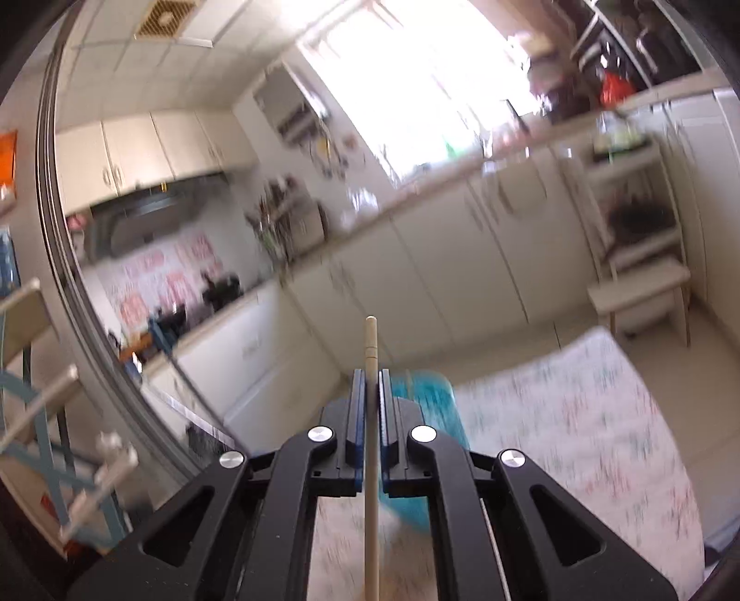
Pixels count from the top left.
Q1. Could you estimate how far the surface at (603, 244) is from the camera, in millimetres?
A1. About 741 mm from the camera.

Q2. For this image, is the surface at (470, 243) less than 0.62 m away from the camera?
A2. no

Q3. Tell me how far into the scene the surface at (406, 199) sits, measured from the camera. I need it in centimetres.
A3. Close to 111.2 cm.

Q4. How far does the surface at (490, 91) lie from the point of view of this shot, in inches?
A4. Its depth is about 45.2 in.

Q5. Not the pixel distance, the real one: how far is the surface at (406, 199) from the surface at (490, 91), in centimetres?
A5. Approximately 94.0 cm.

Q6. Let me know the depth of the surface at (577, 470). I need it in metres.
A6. It's roughly 0.208 m from the lens.

